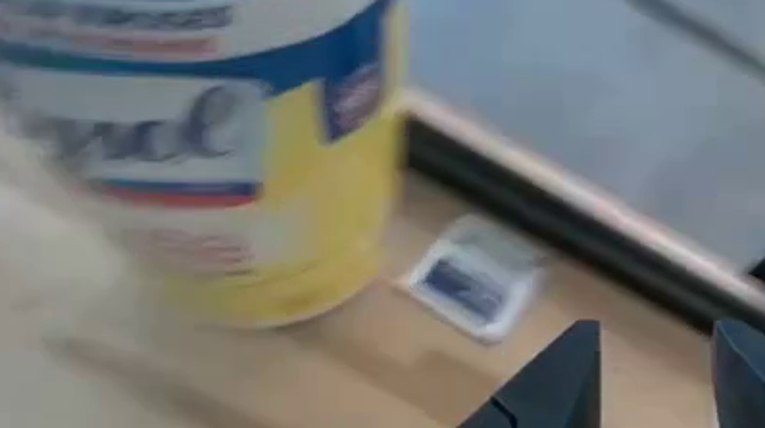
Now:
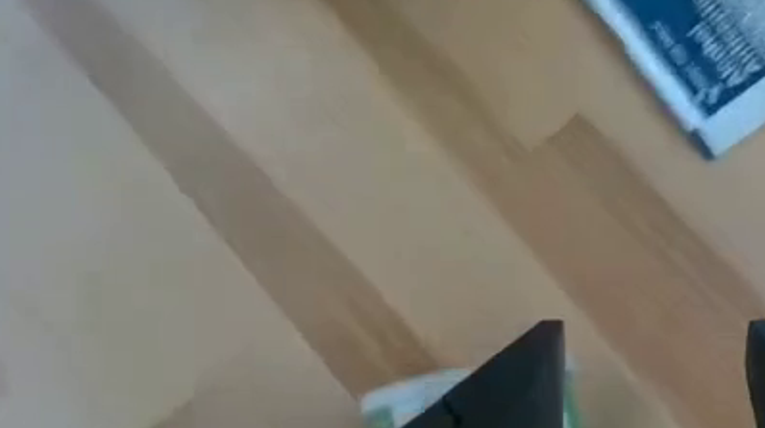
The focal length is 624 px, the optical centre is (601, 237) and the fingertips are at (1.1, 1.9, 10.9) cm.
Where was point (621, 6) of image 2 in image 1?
[427, 292]
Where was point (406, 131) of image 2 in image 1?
[343, 378]
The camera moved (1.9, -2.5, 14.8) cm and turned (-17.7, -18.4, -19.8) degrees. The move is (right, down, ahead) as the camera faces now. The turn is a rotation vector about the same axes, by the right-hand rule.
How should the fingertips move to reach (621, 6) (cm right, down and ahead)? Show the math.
Same point in image 1: (427, 292)
Lens distortion: small
Corrected for the turn = (427, 292) rotated by (17.7, 18.4, 19.8) degrees = (653, 73)
Parallax in y = 73 - 6 = 67 px
Pixels from centre = 73 - 237 = -164 px
Depth = (focal length × move down - pixels from centre × move ahead) / parallax = (624 × (-2.5) - (-164) × 14.8) / 67 = (-1560 - (-2427.2)) / 67 = 867.2 / 67 = 12.9 cm
Right of the camera = (x - centre x) × depth / focal length = (621 - 601) × 12.9 / 624 = 0.4 cm
Down from the camera = (y - centre y) × depth / focal length = (6 - 237) × 12.9 / 624 = -4.8 cm
From the fingertips = (right, down, depth) - fingertips = (0.4, -4.8, 12.9) - (1.1, 1.9, 10.9) = (-0.7, -6.7, 2.0) cm
If I closed now, would that point be between the fingertips? no
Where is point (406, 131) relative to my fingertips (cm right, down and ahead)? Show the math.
Same point in image 1: (343, 378)
Lens distortion: small
Corrected for the turn = (343, 378) rotated by (17.7, 18.4, 19.8) degrees = (558, 127)
Parallax in x = 558 - 406 = 152 px
Pixels from centre = 558 - 601 = -43 px
Depth = (focal length × move right - pixels from centre × move ahead) / parallax = (624 × 1.9 - (-43) × 14.8) / 152 = (1185.6 - (-636.4)) / 152 = 1822 / 152 = 12.0 cm
Right of the camera = (x - centre x) × depth / focal length = (406 - 601) × 12.0 / 624 = -3.8 cm
Down from the camera = (y - centre y) × depth / focal length = (131 - 237) × 12.0 / 624 = -2.0 cm
From the fingertips = (right, down, depth) - fingertips = (-3.8, -2.0, 12.0) - (1.1, 1.9, 10.9) = (-4.9, -3.9, 1.1) cm
If I closed now, would that point be between the fingertips? no
